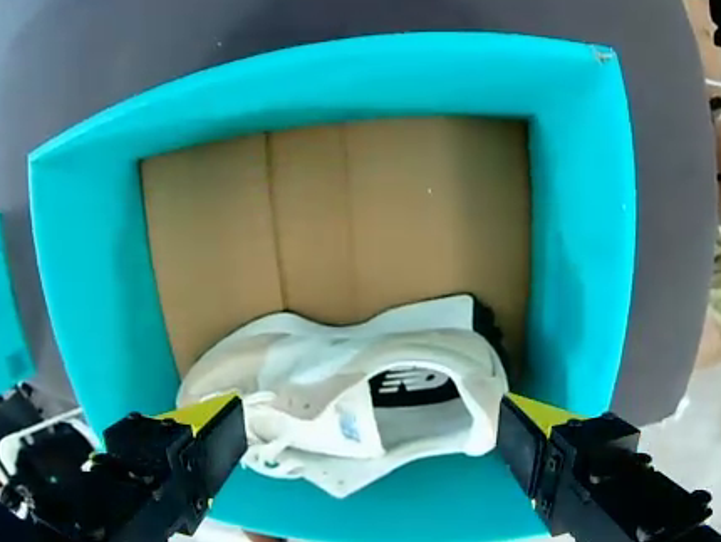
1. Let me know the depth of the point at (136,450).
Approx. 6.3 centimeters.
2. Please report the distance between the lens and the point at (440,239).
Approx. 27.2 centimeters.
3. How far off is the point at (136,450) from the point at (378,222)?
Approx. 23.7 centimeters.
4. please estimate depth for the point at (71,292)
Approx. 21.2 centimeters.
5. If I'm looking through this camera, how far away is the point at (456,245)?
Approx. 27.2 centimeters.
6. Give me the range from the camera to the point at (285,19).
Approx. 25.0 centimeters.
